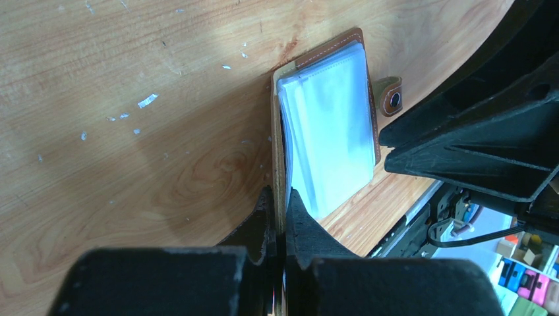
So how far away from us is the spot at pixel column 340, row 165 in this picture? [centimetres]
Approximately 18.6 cm
If I drew a straight line from the spot at pixel column 96, row 177 to the spot at pixel column 340, row 165, how long would it be? [centimetres]
Approximately 13.4 cm
Which is the more faraway one, the spot at pixel column 49, row 239 or the spot at pixel column 461, row 126?
The spot at pixel column 461, row 126
The spot at pixel column 96, row 177: less than 20 cm from camera? Answer yes or no.
Yes
camera to the spot at pixel column 320, row 244 distance pls
[centimetres]
Approximately 7.9 cm
Has the spot at pixel column 538, row 295 got more than 530 cm of space between it and the camera? Answer yes or no.
No
How far does the spot at pixel column 91, row 62 lie from the point of view of this shot? [centimetres]
Approximately 9.9 cm
Between the spot at pixel column 49, row 239 and the spot at pixel column 91, row 62, how far is it? [centimetres]
Approximately 6.8 cm
